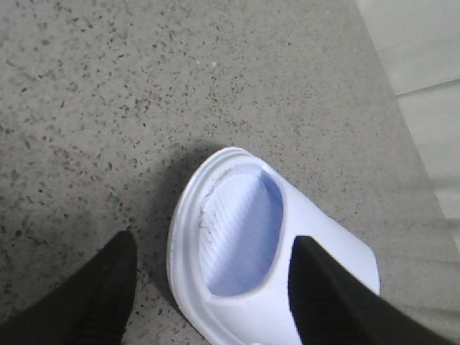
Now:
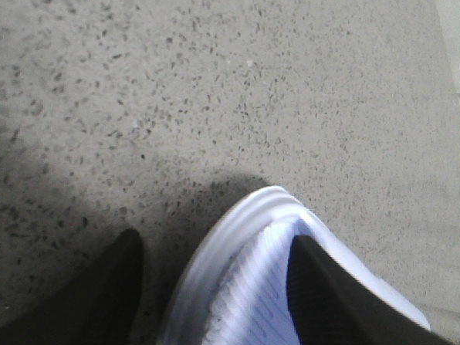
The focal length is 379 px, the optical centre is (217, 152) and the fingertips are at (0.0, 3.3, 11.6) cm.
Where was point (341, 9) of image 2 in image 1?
[281, 26]
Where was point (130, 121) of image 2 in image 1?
[134, 99]
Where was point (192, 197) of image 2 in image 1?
[182, 157]
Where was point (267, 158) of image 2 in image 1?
[235, 134]
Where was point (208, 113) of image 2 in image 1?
[187, 98]
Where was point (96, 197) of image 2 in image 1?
[116, 149]
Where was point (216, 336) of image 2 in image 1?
[209, 247]
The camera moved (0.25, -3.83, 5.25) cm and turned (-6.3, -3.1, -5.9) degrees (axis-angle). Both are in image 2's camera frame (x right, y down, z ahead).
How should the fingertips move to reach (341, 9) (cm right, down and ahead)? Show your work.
Same point in image 1: (281, 26)
Lens distortion: small
Without the rotation = (281, 26) rotated by (6.3, 3.1, 5.9) degrees = (321, -15)
Parallax in y = -15 − 9 = -24 px
Pixels from centre = -15 − 152 = -167 px
Depth = (focal length × move down − pixels from centre × move ahead) ÷ parallax = (379 × (-3.83) − (-167) × 5.25) ÷ (-24) = (-1451.57 − (-876.75)) ÷ (-24) = -574.82 ÷ (-24) = 24.0 cm
Right of the camera ≈ 7.7 cm
Down from the camera ≈ -8.9 cm
Offset = (right, down, depth) − fingertips = (7.7, -8.9, 24.0) − (0.0, 3.3, 11.6) = (7.7, -12.2, 12.4) cm
Between the fingers? no
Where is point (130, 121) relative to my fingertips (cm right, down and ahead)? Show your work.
Same point in image 1: (134, 99)
Lens distortion: small
Without the rotation = (134, 99) rotated by (6.3, 3.1, 5.9) degrees = (162, 49)
Parallax in y = 49 − 121 = -72 px
Pixels from centre = 49 − 152 = -103 px
Depth = (focal length × move down − pixels from centre × move ahead) ÷ parallax = (379 × (-3.83) − (-103) × 5.25) ÷ (-72) = (-1451.57 − (-540.75)) ÷ (-72) = -910.82 ÷ (-72) = 12.7 cm
Right of the camera = (x − centre x) × depth ÷ focal length = (130 − 217) × 12.7 ÷ 379 = -2.9 cm
Down from the camera = (y − centre y) × depth ÷ focal length = (121 − 152) × 12.7 ÷ 379 = -1.0 cm
Offset = (right, down, depth) − fingertips = (-2.9, -1.0, 12.7) − (0.0, 3.3, 11.6) = (-2.9, -4.3, 1.1) cm
Between the fingers? no
